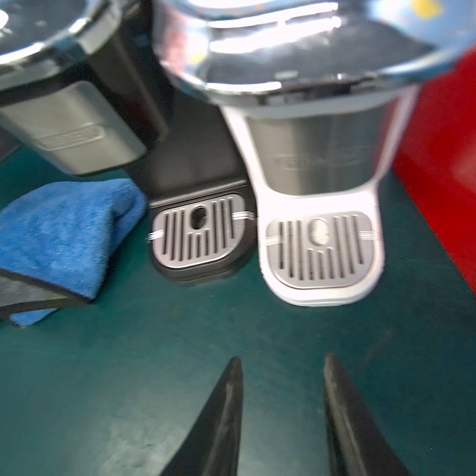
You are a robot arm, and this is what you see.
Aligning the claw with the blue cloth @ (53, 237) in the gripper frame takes 0.23 m to the left and 0.04 m down.
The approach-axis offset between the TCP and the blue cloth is 0.18 m.
